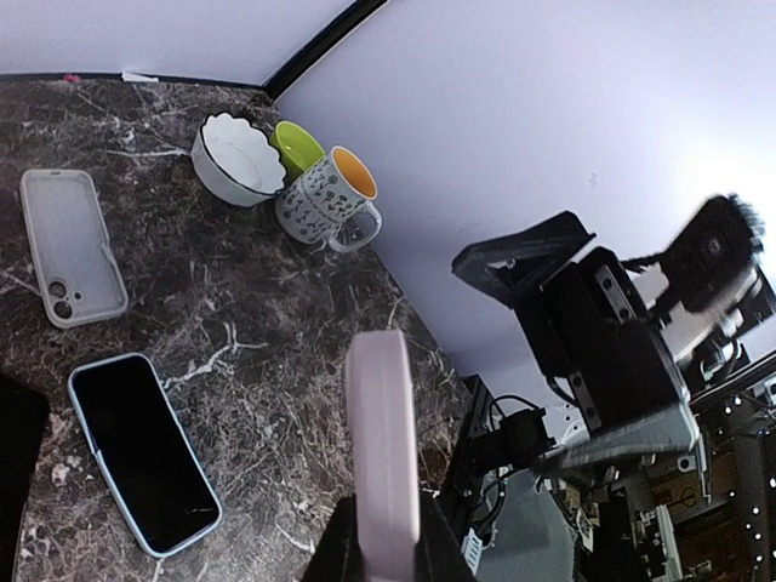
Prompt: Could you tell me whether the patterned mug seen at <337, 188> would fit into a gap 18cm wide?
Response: yes

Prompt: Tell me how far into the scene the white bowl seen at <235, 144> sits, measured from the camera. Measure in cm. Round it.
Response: 50

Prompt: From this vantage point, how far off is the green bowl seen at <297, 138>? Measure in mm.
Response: 618

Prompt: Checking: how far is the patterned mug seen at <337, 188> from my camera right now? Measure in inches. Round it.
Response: 20

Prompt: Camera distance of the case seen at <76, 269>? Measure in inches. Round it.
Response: 11

